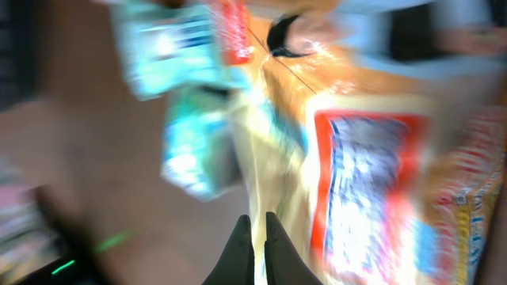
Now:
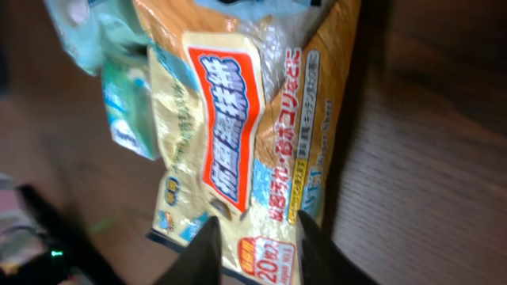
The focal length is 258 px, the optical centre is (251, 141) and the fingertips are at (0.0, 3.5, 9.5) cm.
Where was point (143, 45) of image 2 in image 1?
[223, 88]
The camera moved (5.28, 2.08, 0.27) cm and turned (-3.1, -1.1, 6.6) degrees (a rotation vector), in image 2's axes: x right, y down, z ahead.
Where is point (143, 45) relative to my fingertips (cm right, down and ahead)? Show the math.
Same point in image 1: (223, 88)
Lens distortion: small
With the camera's turn undone = (223, 88) rotated by (3.1, 1.1, -6.6) degrees = (221, 77)
Shift in x = 221 - 143 = 78 px
Pixels from centre = 221 - 251 = -30 px
Depth = (focal length · move right - pixels from centre · move ahead) / shift = (258 · 5.28 - (-30) · 0.27) / 78 = (1362.24 - (-8.1)) / 78 = 1370.34 / 78 = 17.6 cm
Right of the camera = (x - centre x) · depth / focal length = (143 - 251) · 17.6 / 258 = -7.4 cm
Down from the camera = (y - centre y) · depth / focal length = (45 - 141) · 17.6 / 258 = -6.5 cm
Offset = (right, down, depth) - fingertips = (-7.4, -6.5, 17.6) - (0.0, 3.5, 9.5) = (-7.4, -10.0, 8.1) cm
Between the fingers? no
